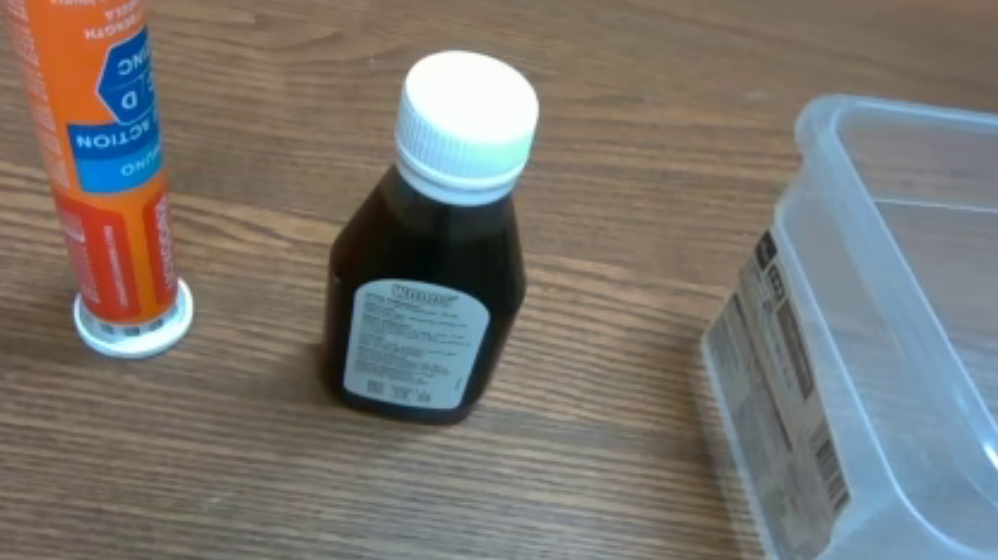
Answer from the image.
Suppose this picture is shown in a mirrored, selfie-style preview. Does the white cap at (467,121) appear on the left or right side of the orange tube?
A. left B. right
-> A
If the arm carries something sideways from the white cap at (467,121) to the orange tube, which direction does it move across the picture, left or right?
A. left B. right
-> A
